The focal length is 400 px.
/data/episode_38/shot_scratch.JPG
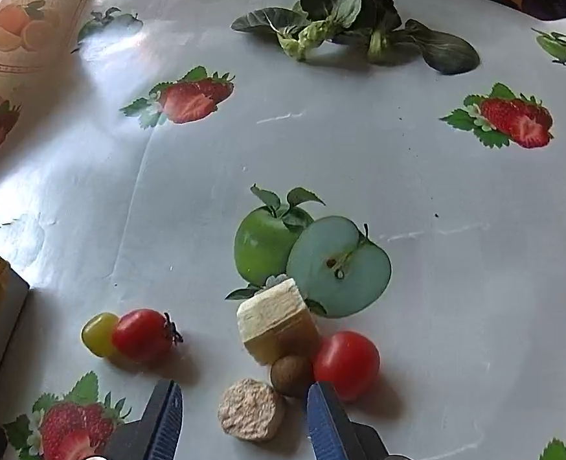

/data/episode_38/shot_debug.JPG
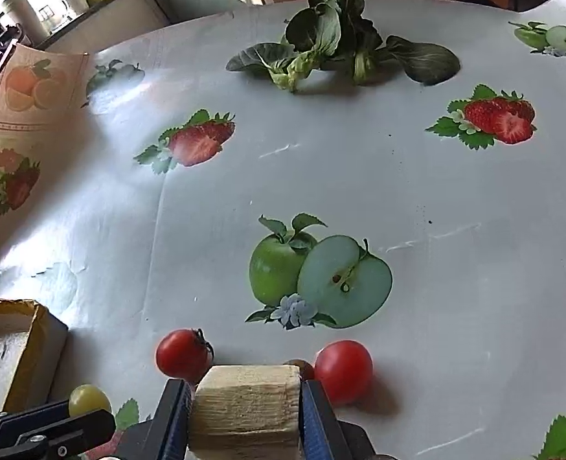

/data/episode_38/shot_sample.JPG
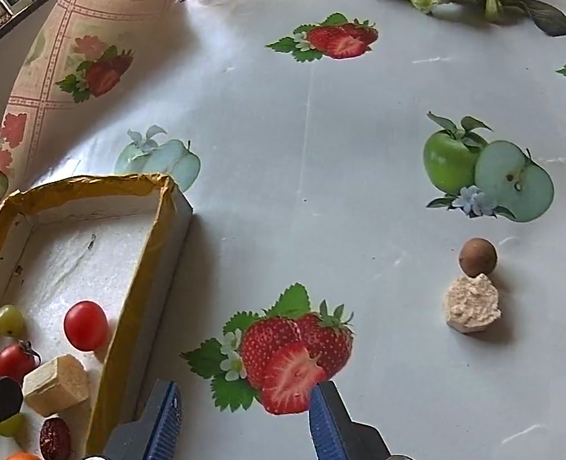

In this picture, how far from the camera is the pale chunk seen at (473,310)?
Estimated at 18.1 cm.

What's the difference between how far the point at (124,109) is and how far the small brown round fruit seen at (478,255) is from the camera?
Estimated 16.8 cm.

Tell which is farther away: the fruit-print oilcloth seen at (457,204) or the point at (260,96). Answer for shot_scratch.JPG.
I'd go with the point at (260,96).

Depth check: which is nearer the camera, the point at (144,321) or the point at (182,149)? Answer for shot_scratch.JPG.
That's the point at (144,321).

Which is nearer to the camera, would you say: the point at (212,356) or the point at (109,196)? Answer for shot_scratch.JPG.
I'd say the point at (212,356).

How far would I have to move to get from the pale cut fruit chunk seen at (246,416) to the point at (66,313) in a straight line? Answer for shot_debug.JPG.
~25.8 cm

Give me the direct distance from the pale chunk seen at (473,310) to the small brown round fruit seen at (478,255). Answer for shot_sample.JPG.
I get 3.0 cm.

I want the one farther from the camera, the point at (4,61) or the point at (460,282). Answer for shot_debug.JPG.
The point at (4,61) is further.

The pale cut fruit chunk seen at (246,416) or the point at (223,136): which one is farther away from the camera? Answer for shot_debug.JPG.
It's the point at (223,136).

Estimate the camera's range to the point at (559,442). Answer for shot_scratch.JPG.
The camera is 13.5 cm from the point at (559,442).

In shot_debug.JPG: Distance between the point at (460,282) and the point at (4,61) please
It comes to 52.7 cm.

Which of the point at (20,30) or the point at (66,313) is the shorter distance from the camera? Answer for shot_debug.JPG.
The point at (66,313) is nearer the lens.

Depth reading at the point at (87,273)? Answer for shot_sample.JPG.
It's roughly 27.8 cm from the lens.

